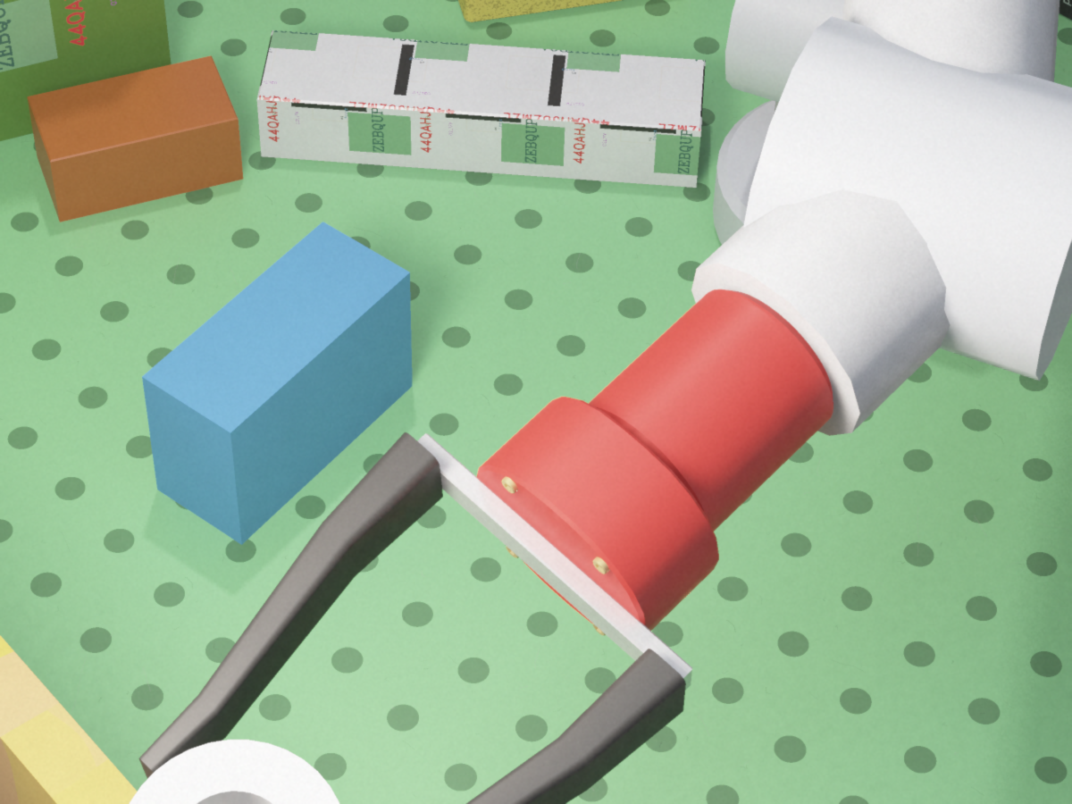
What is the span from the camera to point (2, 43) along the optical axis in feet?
4.02

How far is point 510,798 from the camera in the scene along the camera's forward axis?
28.29 inches

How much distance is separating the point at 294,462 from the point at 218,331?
0.207 ft

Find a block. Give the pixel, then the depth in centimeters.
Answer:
[136,138], 121.6 centimeters

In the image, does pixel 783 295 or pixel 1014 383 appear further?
pixel 1014 383

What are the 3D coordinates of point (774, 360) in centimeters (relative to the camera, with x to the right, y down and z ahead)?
(6.5, -1.1, 76.2)

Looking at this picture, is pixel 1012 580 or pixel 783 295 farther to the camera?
pixel 1012 580

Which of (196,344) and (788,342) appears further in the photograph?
(196,344)

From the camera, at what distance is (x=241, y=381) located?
108.3 centimetres

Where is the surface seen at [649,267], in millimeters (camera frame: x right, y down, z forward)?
(50, -59, 1224)

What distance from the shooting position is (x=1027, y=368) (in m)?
0.79

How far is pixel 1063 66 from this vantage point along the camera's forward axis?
4.313 feet

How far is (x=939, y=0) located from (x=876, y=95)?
4.1cm

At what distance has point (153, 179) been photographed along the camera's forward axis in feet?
4.05

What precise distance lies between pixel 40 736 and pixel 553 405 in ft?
0.61

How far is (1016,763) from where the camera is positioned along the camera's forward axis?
1057mm

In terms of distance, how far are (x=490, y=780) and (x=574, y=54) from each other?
1.212 feet

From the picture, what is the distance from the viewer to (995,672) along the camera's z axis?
108.4 cm
